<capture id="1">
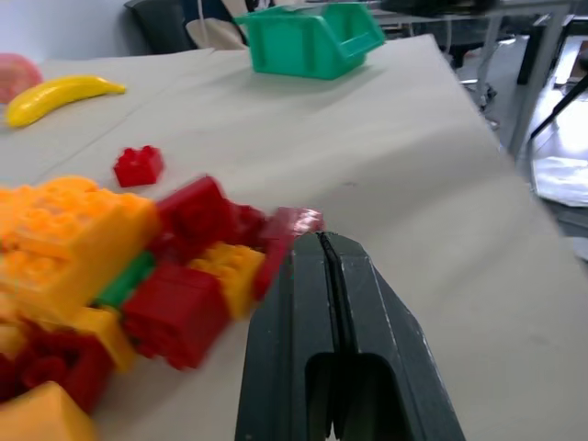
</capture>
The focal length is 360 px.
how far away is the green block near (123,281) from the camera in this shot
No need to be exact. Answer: It's roughly 17 centimeters from the lens.
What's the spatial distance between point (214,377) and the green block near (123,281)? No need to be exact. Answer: Looks like 6 centimeters.
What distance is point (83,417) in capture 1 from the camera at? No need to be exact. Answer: I'd say 14 centimeters.
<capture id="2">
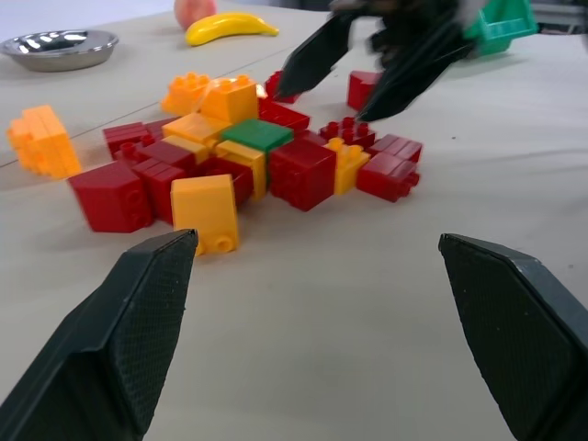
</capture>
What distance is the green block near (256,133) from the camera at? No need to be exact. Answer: Looks like 25 centimeters.
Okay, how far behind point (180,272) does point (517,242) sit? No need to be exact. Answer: Point (517,242) is farther by 12 centimeters.
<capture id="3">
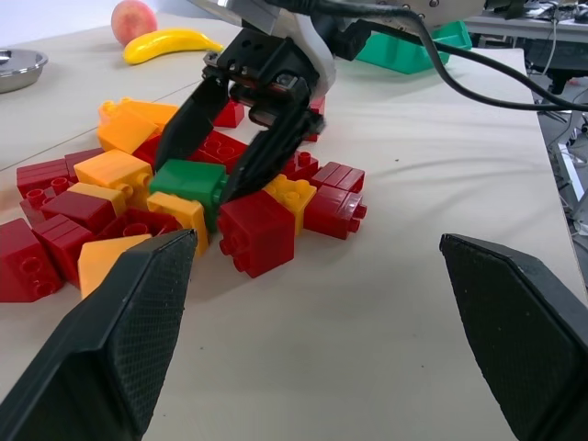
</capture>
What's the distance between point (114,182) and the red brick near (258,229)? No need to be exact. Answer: I get 10 centimeters.
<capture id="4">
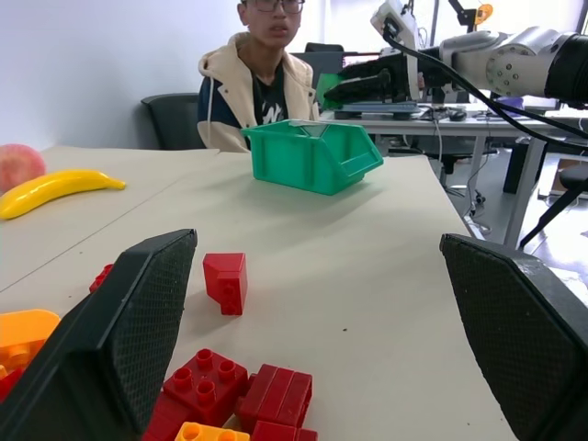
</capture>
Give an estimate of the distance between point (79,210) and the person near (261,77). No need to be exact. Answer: roughly 63 centimeters
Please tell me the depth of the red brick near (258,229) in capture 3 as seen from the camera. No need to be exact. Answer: That's 19 centimeters.
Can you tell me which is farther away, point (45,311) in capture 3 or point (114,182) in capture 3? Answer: point (114,182) in capture 3
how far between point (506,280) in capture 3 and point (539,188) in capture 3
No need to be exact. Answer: It's about 26 centimeters.
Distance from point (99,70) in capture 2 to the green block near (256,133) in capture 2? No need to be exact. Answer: It's about 35 centimeters.
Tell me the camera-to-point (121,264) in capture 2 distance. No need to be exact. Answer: Maybe 7 centimeters.
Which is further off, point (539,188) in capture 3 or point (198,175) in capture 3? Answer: Point (539,188) in capture 3 is further.
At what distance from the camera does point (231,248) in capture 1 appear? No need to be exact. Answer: About 19 centimeters from the camera.
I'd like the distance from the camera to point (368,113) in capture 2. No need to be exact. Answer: 22 centimeters, roughly.
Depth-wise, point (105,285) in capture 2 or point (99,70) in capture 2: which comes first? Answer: Should be point (105,285) in capture 2.
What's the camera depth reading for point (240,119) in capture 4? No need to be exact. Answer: Roughly 91 centimeters from the viewpoint.
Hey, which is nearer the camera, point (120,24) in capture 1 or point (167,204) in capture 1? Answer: It's point (167,204) in capture 1.
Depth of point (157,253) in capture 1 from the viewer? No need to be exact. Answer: It's roughly 18 centimeters from the lens.
